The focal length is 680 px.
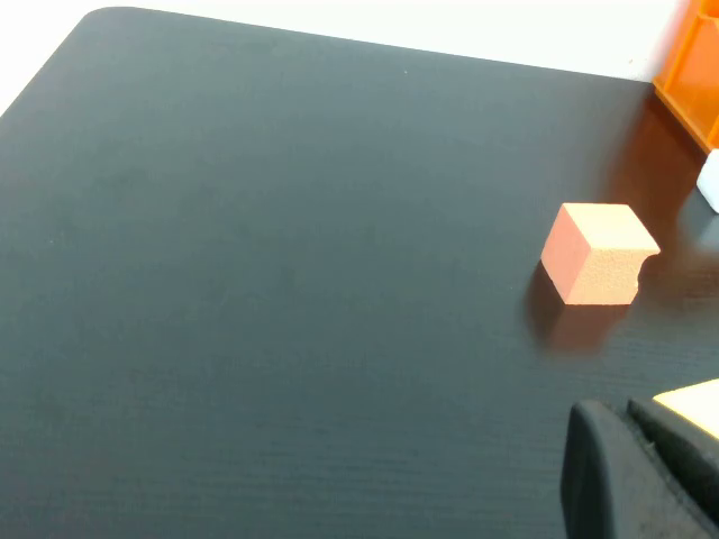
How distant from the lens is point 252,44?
1.757 feet

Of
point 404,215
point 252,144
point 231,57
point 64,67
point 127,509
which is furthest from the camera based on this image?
point 231,57

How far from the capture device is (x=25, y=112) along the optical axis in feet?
1.355

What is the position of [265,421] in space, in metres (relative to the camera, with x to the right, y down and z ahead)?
(-0.035, 0.055, 0.264)

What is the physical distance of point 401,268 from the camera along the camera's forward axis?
1.143 ft

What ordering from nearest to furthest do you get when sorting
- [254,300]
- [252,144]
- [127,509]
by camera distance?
[127,509] < [254,300] < [252,144]

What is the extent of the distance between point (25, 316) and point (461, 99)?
1.139ft

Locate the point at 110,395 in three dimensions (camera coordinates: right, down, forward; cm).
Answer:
(-9.4, 4.5, 26.4)

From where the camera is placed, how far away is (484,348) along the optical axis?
312 mm

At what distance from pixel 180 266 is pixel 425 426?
0.140 metres

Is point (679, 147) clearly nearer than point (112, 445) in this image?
No

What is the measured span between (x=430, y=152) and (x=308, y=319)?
0.604 feet

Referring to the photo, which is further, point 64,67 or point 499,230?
point 64,67

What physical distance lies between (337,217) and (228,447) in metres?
0.160

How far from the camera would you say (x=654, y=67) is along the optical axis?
58.4cm

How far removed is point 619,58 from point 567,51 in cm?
4.5

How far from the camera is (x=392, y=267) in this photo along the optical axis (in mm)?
348

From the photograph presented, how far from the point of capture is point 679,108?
0.536 meters

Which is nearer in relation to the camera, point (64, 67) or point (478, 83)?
point (64, 67)

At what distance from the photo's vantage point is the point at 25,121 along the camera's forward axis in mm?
405

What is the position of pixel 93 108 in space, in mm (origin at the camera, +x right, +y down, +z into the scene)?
(-163, -107, 428)

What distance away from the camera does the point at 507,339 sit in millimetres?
319

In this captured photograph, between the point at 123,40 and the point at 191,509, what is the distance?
393 millimetres
